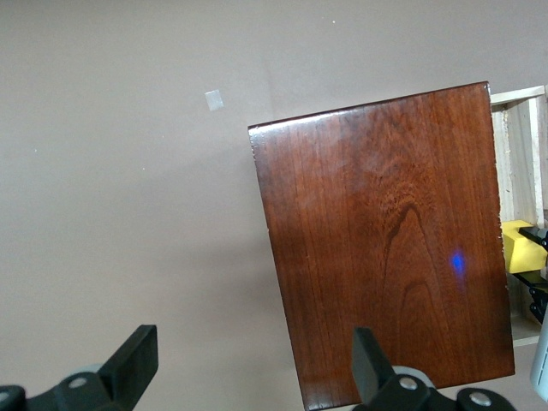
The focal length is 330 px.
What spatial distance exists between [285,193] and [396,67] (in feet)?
1.102

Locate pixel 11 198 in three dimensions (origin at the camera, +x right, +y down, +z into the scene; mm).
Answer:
(-457, -19, 567)

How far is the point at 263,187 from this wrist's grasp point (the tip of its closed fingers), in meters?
0.208

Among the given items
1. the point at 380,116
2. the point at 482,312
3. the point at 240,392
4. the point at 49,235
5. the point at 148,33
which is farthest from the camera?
the point at 240,392

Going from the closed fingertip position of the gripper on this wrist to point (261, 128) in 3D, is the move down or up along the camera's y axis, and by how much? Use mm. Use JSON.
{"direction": "up", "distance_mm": 146}

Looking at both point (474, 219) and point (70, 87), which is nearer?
point (474, 219)

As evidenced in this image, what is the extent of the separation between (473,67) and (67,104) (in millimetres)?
670

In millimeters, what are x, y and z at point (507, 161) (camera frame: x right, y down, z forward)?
(307, -64, 438)

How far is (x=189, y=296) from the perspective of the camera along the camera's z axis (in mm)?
594

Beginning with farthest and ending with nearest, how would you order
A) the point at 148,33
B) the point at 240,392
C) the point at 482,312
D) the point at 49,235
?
the point at 240,392
the point at 49,235
the point at 148,33
the point at 482,312

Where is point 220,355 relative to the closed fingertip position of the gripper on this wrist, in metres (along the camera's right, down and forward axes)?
(-0.094, 0.209, 0.447)

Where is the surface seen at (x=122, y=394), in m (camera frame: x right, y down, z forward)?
(-0.055, 0.067, 0.118)

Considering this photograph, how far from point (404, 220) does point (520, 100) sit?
209mm

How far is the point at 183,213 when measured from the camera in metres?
0.572

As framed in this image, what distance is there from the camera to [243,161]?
0.559 m

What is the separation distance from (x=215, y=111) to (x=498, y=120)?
411 mm

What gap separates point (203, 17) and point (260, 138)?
1.009 feet

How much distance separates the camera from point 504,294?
37.3 centimetres

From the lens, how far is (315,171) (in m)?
0.352

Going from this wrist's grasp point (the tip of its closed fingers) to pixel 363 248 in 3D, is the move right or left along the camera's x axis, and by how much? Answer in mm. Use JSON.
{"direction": "right", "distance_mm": 106}

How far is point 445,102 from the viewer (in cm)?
34.3

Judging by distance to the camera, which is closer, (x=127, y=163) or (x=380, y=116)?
(x=380, y=116)

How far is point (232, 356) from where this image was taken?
61.2 cm

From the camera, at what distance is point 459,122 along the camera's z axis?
1.135ft

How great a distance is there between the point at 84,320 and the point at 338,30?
66.9 centimetres

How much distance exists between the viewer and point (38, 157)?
55.7cm
